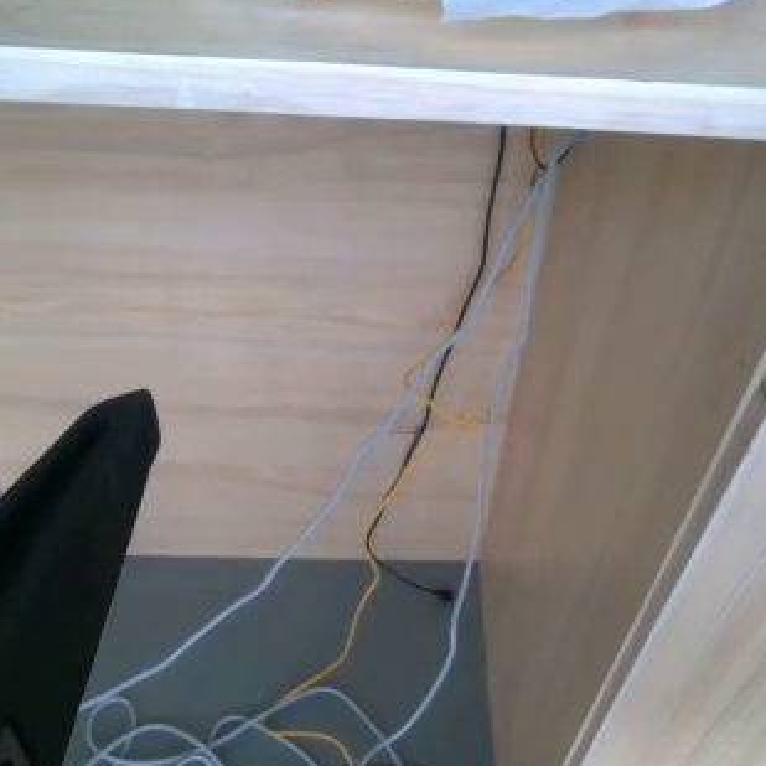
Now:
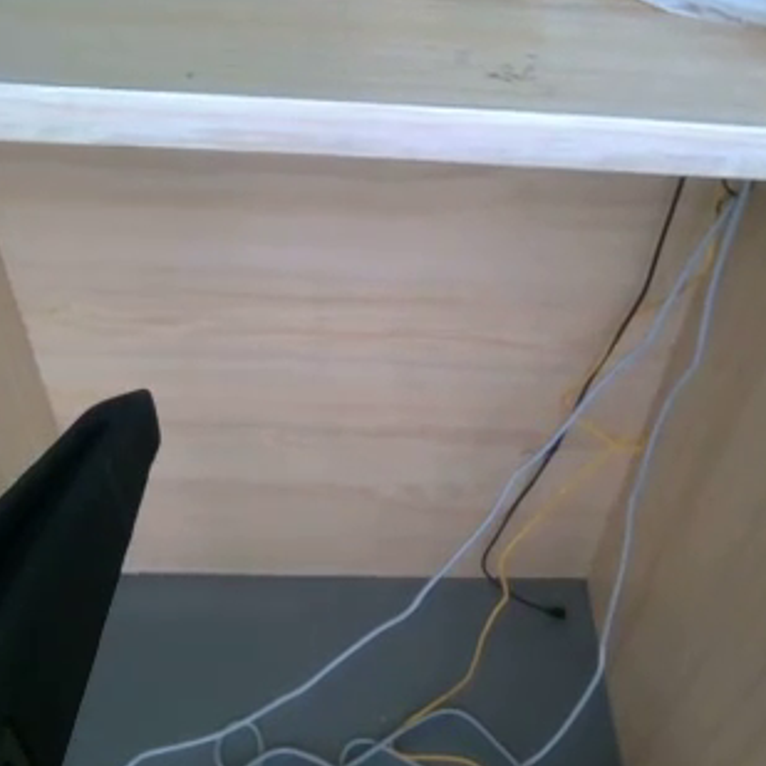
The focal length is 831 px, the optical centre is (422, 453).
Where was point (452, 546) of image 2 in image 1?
[338, 528]
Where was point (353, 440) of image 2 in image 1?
[221, 419]
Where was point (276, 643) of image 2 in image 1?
[161, 621]
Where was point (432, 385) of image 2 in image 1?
[290, 364]
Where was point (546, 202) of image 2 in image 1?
[373, 178]
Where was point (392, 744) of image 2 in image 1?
[263, 721]
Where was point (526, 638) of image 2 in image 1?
[401, 618]
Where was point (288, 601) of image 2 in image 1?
[178, 581]
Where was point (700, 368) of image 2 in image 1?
[538, 345]
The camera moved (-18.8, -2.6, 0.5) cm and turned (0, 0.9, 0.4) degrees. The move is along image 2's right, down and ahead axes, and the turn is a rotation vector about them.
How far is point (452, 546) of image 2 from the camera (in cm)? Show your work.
Same point in image 1: (338, 528)
Lens distortion: small
Corrected for the turn = (338, 528) rotated by (0, -0.9, -0.4) degrees = (325, 529)
Disparity in x = 325 - 452 = -127 px
Pixels from centre = 325 - 422 = -97 px
Depth = (focal length * move right - pixels from centre * move ahead) / disparity = (831 * (-18.8) - (-97) * 0.5) / (-127) = (-15622.8 - (-48.5)) / (-127) = -15574.3 / (-127) = 122.6 cm
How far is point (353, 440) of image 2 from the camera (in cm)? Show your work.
Same point in image 1: (221, 419)
Lens distortion: small
Corrected for the turn = (221, 419) rotated by (0, -0.9, -0.4) degrees = (207, 420)
Disparity in x = 207 - 353 = -146 px
Pixels from centre = 207 - 422 = -215 px
Depth = (focal length * move right - pixels from centre * move ahead) / disparity = (831 * (-18.8) - (-215) * 0.5) / (-146) = (-15622.8 - (-107.5)) / (-146) = -15515.3 / (-146) = 106.3 cm
